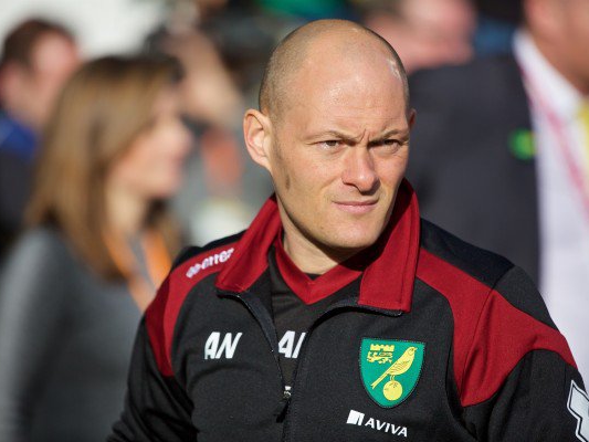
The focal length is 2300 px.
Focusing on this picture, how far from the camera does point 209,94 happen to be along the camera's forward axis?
1354 centimetres

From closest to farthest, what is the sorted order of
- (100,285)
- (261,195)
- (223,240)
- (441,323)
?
1. (441,323)
2. (223,240)
3. (100,285)
4. (261,195)

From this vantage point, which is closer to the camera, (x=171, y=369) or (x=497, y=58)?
(x=171, y=369)

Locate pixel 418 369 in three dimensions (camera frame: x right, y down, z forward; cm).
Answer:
(26, 32, 492)

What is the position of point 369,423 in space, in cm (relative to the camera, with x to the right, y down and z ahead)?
(16, 44, 495)

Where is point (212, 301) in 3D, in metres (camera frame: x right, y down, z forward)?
(-0.20, 0.20, 5.60)

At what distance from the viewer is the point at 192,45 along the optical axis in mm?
13832

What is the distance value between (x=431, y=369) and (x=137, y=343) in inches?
53.6

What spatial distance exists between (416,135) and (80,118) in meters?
1.47

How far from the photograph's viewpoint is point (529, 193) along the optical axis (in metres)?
9.20

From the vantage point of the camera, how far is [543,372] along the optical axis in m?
4.79

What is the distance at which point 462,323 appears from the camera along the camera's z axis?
4.89m

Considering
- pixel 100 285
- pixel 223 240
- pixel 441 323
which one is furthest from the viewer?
pixel 100 285

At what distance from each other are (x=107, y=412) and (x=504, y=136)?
7.42 feet

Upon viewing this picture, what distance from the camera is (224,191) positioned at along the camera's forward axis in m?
12.8

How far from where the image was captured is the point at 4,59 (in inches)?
548

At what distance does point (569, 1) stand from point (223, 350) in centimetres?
513

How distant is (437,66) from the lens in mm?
9801

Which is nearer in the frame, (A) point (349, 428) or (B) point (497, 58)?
(A) point (349, 428)

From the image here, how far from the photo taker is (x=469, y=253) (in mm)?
5185

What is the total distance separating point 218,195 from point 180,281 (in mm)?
6993

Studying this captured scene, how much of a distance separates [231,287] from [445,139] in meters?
4.05

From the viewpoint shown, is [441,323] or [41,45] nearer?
[441,323]
